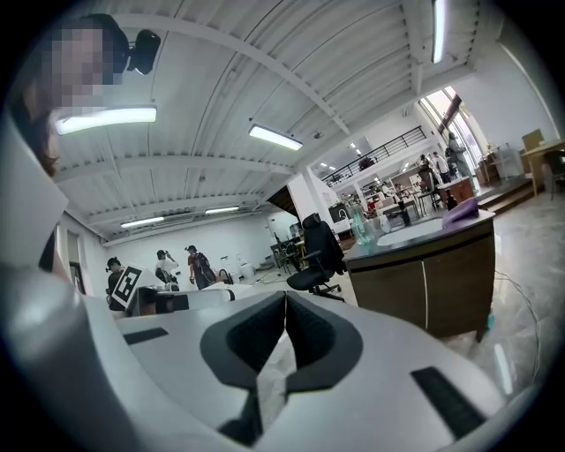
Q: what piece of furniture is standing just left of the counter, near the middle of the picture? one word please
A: chair
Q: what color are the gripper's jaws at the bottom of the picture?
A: black
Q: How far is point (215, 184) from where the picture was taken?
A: About 3.30 m from the camera.
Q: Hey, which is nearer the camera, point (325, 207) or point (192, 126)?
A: Point (192, 126), it seems.
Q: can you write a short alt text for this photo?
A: fisheye gripper view of a busy indoor workspace
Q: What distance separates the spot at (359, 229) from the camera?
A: 0.85 m, roughly.
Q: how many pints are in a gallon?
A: 8 pints
